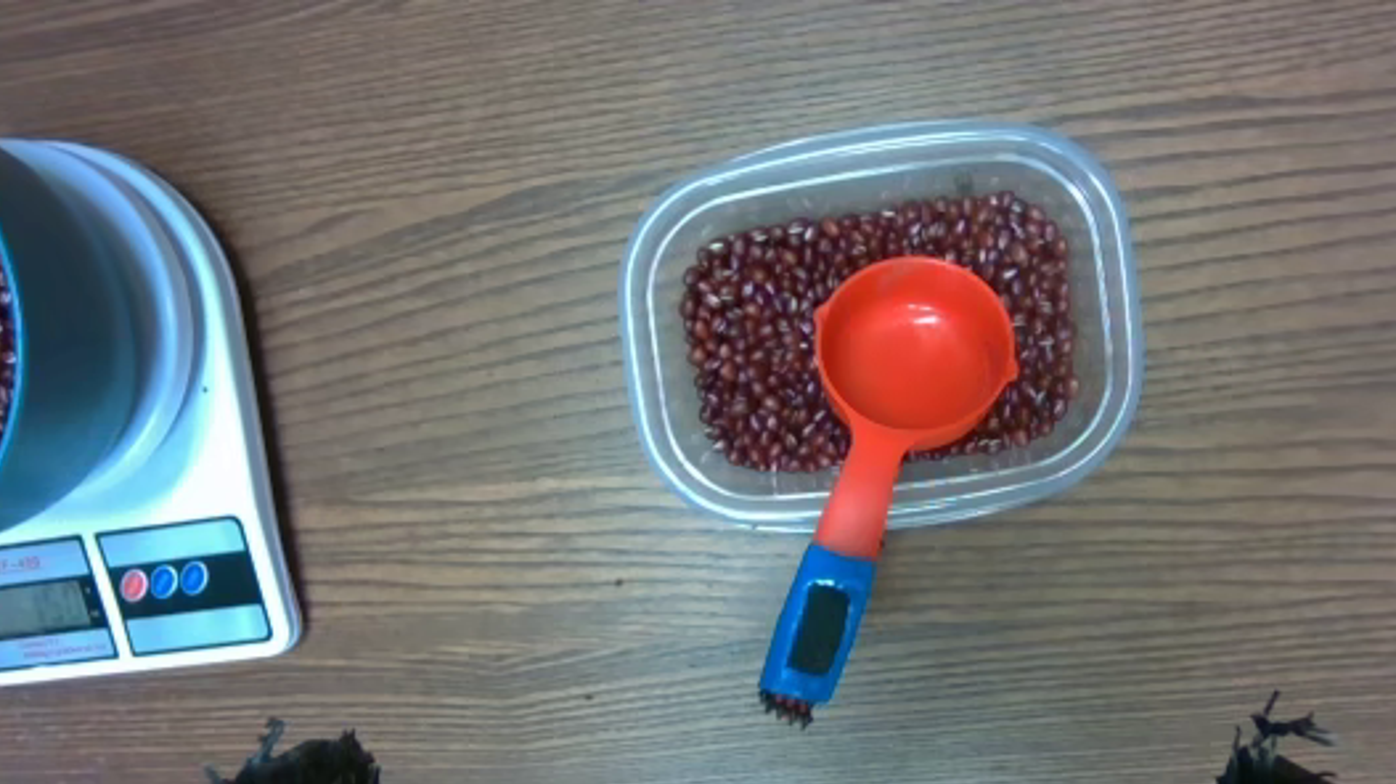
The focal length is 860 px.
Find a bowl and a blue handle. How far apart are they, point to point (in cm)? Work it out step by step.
Bowl: at (841, 173), depth ≈ 27.1 cm
Blue handle: at (817, 626), depth ≈ 25.6 cm
Offset across the image ≈ 14.0 cm
Depth offset = 27.1 - 25.6 = 1.5 cm
Straight-line distance = √(offset across the image² + depth offset²) = √(14.0² + 1.5²) = 14.1 cm
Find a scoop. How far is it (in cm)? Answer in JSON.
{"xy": [917, 332], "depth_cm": 28.6}
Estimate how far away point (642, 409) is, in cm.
27.6
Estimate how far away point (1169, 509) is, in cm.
33.1
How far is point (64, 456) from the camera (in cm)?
29.6
